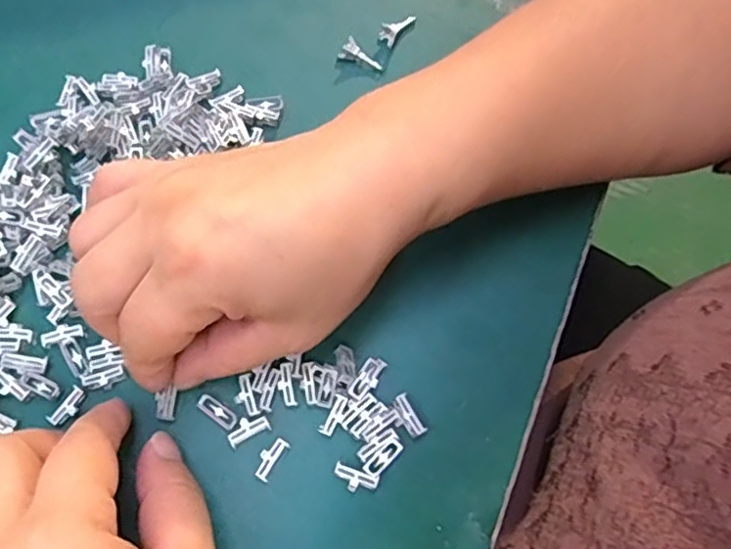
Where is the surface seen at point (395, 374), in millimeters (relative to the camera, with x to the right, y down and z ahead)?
(11, 39, 250)

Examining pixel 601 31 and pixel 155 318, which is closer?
pixel 155 318

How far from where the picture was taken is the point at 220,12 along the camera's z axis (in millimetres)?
305

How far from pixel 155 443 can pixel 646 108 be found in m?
0.206

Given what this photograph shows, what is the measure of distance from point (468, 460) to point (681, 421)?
0.072 metres

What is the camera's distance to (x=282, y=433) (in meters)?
0.235

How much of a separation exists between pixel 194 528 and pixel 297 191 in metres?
0.110

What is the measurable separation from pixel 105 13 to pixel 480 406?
249 mm

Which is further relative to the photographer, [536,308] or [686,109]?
[536,308]

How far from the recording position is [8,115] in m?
0.272

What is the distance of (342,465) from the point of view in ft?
0.760

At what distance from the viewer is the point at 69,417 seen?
228 mm

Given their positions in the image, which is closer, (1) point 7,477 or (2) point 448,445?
(1) point 7,477

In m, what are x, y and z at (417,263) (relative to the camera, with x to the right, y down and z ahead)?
(0.020, -0.004, 0.266)

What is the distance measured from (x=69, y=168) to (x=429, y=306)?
163 millimetres

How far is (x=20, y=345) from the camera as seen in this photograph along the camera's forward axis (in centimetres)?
23.5

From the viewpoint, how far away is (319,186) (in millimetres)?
196

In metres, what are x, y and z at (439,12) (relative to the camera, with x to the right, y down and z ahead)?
(0.034, -0.125, 0.315)

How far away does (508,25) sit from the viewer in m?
0.240

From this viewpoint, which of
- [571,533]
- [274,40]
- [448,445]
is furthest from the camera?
[274,40]

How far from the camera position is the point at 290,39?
30.5cm

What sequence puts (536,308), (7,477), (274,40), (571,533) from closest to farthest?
1. (7,477)
2. (571,533)
3. (536,308)
4. (274,40)

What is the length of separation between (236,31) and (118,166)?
0.372 feet
